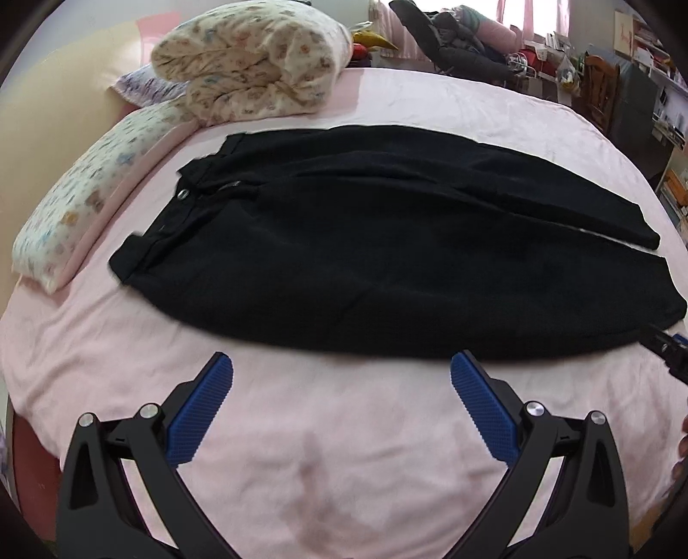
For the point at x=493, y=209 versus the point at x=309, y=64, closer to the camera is the point at x=493, y=209.
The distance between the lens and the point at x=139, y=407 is 0.188m.
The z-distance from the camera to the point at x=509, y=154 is 0.384m.
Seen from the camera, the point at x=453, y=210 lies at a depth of 0.280m.
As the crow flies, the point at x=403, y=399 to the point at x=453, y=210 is 0.212m.
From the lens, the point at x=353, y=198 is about 0.296m away.
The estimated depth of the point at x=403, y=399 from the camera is 0.190m.
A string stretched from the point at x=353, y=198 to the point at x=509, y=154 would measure 0.343m.
